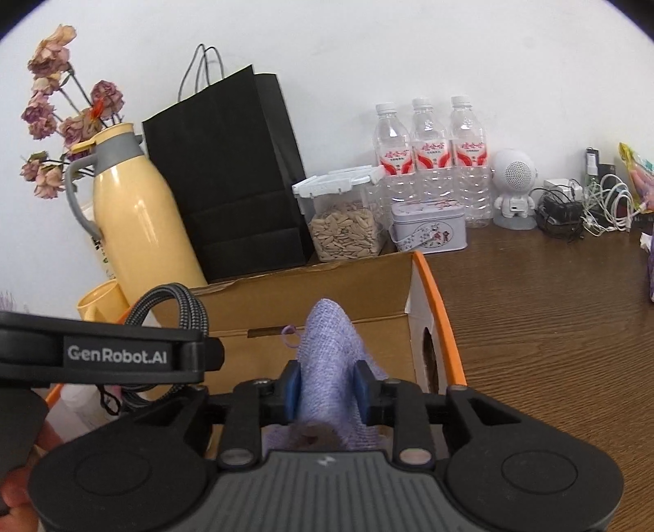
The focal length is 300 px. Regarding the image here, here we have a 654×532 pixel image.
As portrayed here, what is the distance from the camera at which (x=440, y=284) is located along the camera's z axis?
1.129 ft

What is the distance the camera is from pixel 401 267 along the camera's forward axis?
27.4cm

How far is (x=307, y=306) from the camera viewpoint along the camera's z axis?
12.27 inches

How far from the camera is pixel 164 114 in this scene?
405 mm

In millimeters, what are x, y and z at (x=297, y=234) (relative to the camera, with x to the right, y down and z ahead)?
(-47, -94, 463)

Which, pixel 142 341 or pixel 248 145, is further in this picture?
pixel 248 145

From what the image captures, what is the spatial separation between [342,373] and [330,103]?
1.606ft

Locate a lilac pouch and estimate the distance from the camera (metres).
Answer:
(329, 351), 0.132 metres

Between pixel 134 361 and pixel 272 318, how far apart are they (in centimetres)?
24.6

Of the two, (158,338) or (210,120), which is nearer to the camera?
(158,338)

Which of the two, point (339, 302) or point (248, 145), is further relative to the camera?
point (248, 145)

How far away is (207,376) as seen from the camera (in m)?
0.290

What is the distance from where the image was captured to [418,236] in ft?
1.343

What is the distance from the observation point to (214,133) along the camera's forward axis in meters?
0.406

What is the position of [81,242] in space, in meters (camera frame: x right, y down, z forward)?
(-0.767, -0.164, 0.706)

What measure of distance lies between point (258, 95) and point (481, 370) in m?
0.431

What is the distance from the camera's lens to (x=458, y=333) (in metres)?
0.264

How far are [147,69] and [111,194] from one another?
37.2 centimetres
